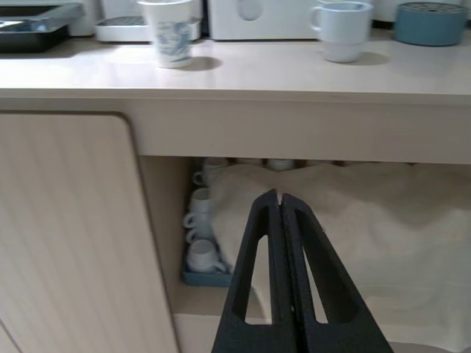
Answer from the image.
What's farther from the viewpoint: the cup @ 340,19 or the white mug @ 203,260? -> the white mug
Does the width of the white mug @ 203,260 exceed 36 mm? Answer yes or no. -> yes
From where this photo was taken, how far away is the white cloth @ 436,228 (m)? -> around 0.775 m
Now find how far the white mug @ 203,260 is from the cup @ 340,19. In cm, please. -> around 54.9 cm
